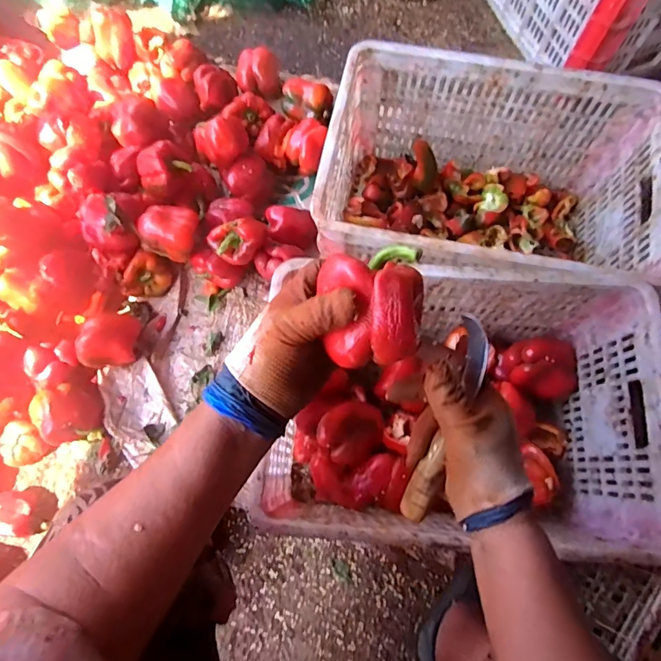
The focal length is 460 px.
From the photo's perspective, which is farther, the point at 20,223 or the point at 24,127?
the point at 24,127

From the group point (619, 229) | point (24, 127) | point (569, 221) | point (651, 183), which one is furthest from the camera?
point (569, 221)

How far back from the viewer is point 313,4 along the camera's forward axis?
1.14 metres

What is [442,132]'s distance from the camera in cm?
88.7

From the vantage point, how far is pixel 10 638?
0.839 feet

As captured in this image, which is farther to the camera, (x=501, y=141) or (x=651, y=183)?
(x=501, y=141)

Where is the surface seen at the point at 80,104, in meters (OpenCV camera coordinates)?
(-0.500, -0.452, 0.912)

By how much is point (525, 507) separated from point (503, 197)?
714 millimetres

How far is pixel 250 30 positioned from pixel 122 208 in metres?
0.62

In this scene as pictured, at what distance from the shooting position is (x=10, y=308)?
756 millimetres

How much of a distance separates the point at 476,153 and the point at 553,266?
412 mm

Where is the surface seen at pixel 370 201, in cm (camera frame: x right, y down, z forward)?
(8.2, -26.2, 92.3)

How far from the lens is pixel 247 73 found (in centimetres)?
98.6

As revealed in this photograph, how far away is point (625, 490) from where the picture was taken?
62.6 cm

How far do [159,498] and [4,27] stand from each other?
141.0 centimetres

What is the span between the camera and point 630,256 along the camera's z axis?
2.358ft

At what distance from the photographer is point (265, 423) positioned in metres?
0.35

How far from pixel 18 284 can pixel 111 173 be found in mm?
261

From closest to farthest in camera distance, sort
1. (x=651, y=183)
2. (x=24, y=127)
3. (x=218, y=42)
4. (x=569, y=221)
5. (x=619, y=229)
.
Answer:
(x=651, y=183), (x=619, y=229), (x=24, y=127), (x=569, y=221), (x=218, y=42)

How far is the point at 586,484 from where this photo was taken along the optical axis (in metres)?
0.72

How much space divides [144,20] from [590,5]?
3.380ft

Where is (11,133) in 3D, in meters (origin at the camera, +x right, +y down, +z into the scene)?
(-0.591, -0.366, 0.846)
